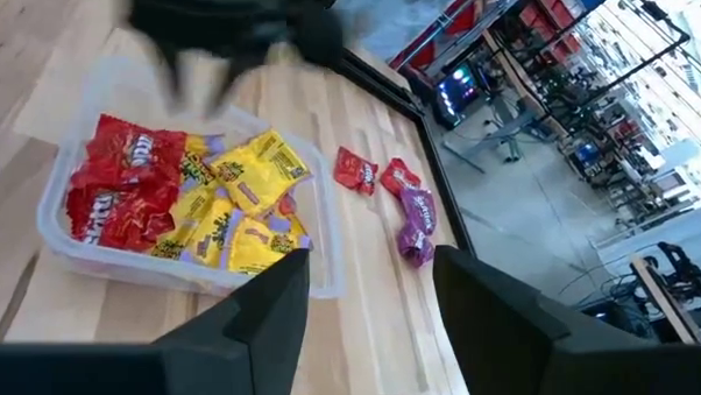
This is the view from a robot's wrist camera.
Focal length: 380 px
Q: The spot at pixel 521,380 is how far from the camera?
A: Roughly 67 millimetres.
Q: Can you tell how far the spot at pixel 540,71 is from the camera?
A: Roughly 3327 millimetres.
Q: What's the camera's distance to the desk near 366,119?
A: Roughly 709 millimetres.
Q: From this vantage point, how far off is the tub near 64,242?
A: Roughly 208 millimetres.
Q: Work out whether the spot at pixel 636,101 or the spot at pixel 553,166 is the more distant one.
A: The spot at pixel 553,166.
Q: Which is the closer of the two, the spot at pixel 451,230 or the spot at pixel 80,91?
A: The spot at pixel 80,91.
